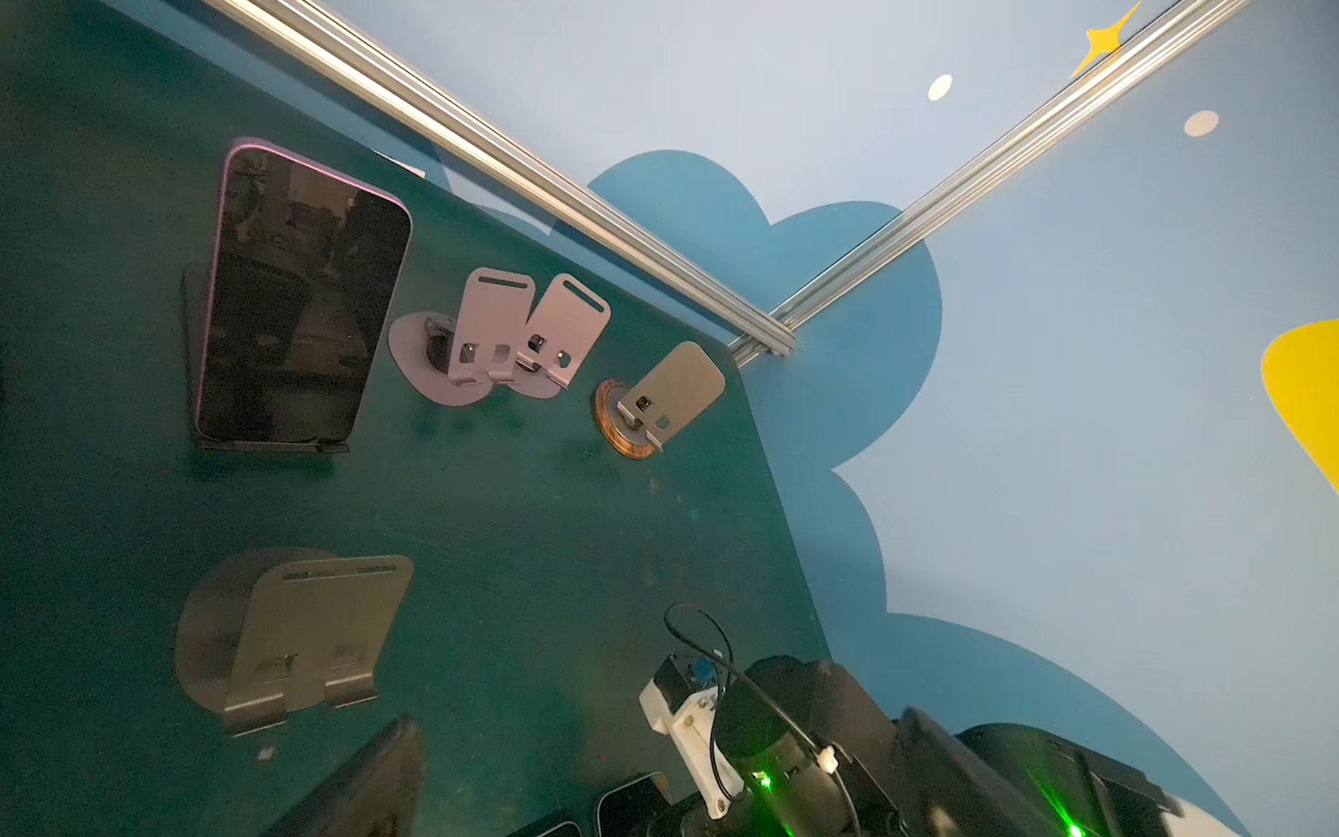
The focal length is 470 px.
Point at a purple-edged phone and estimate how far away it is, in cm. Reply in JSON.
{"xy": [314, 234], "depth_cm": 20.9}
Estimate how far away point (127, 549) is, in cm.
22.1
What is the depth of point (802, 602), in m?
0.652
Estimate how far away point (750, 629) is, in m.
0.544
